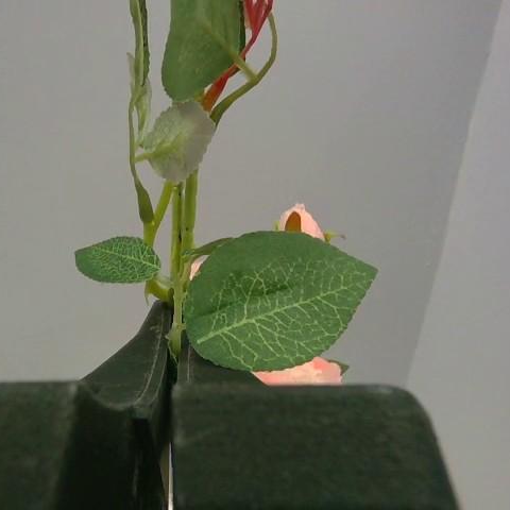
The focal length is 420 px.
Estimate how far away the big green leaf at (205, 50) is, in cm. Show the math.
Real size ~ 1.6 cm
Endpoints: (166, 45), (231, 54)
Size in pixels = sqrt((231 - 166)**2 + (54 - 45)**2) = 66 px
Distance from the camera = focal length * real size / size in pixels = 420 * 1.6 / 66 = 10.2 cm
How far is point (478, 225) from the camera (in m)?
0.471
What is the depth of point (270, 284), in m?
0.095
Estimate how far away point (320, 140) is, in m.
0.445
